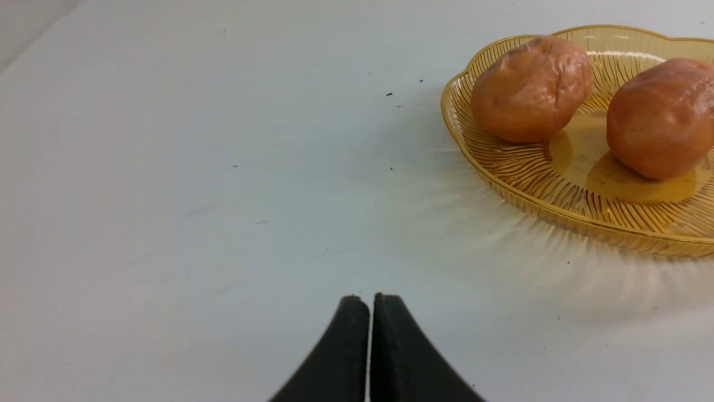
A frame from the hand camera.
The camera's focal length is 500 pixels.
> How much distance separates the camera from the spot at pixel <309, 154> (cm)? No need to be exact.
37 centimeters
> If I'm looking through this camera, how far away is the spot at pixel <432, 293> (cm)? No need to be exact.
28 centimeters
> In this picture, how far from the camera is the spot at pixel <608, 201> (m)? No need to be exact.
0.31 meters
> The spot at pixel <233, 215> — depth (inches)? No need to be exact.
13 inches
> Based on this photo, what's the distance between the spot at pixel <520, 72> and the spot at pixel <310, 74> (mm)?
207 millimeters
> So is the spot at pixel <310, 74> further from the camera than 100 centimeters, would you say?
no
